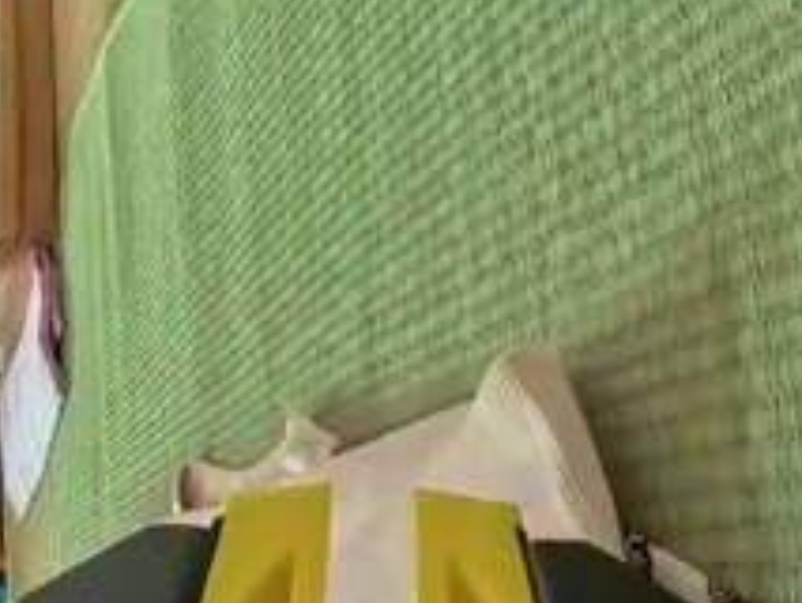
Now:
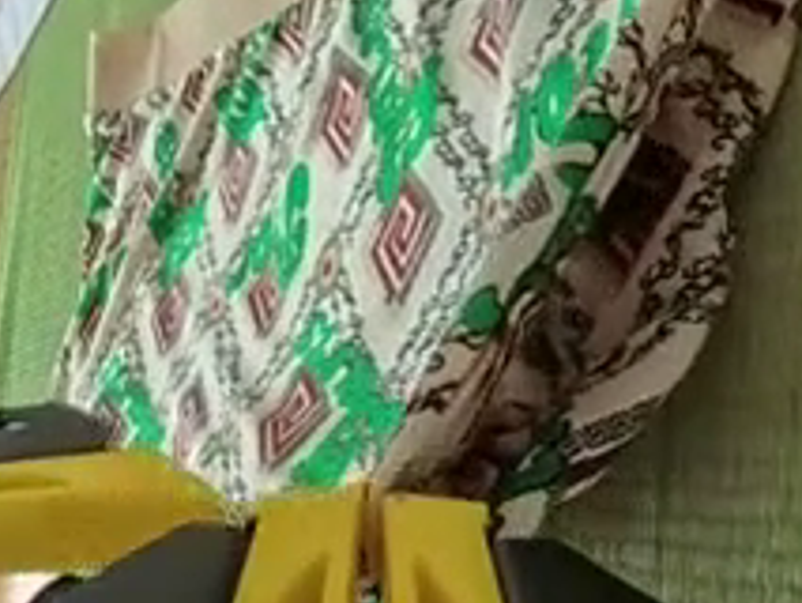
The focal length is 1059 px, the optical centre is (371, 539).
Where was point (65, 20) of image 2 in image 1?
[72, 454]
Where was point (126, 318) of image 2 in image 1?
out of view
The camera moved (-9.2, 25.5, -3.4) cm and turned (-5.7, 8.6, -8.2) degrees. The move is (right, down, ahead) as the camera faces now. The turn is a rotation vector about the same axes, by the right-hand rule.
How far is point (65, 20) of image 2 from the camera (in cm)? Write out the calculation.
Match in image 1: (72, 454)
Lens distortion: too large to triangulate
Depth by eye ~ 85.0 cm
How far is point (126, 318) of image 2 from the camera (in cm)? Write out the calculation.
Match in image 1: out of view, so can't triangulate
Depth by eye ~ 63.3 cm
